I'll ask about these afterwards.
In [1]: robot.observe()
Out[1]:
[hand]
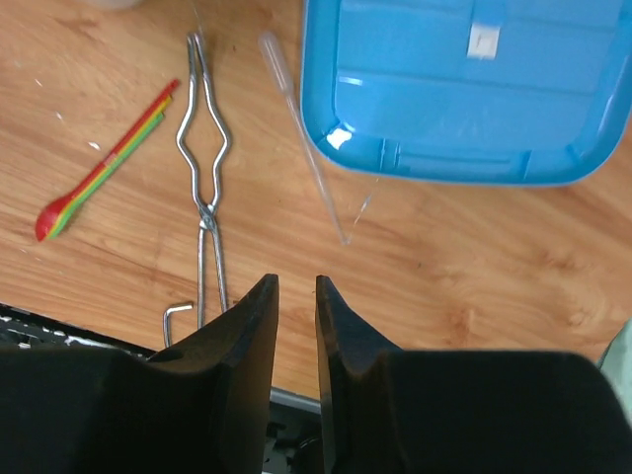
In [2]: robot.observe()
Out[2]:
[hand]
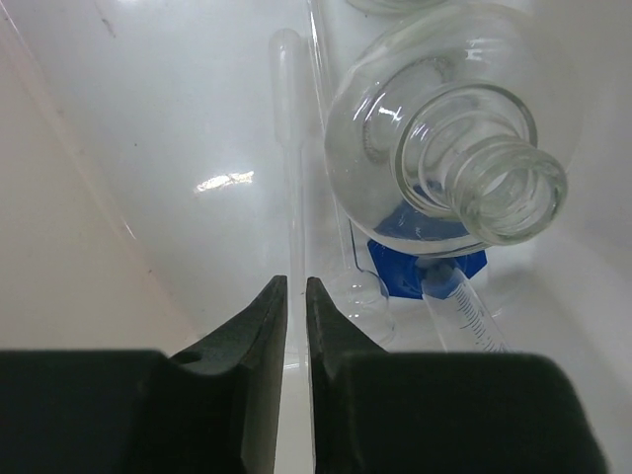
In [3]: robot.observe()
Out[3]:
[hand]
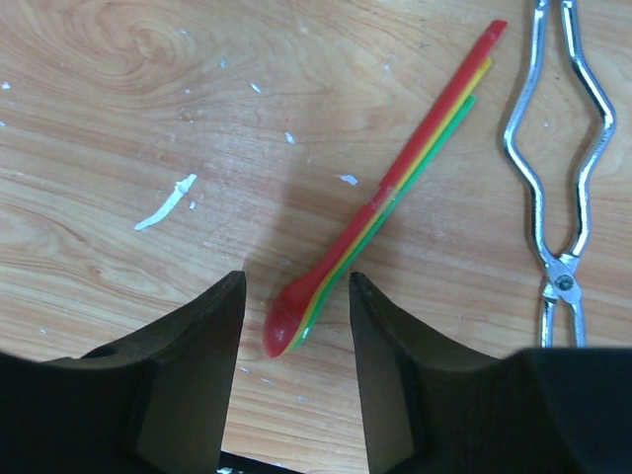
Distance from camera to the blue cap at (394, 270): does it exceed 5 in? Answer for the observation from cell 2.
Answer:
Yes.
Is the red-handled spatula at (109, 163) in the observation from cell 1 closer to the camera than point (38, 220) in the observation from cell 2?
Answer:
No.
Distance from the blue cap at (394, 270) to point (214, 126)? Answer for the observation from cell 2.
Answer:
About 4.1 in.
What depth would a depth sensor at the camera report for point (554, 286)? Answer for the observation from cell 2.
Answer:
About 7.3 in.
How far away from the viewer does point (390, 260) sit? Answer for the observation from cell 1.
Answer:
About 12.1 in.
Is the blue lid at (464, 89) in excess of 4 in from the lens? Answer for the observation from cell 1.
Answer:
Yes.
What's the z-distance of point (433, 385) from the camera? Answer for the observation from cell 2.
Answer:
About 1.2 in.
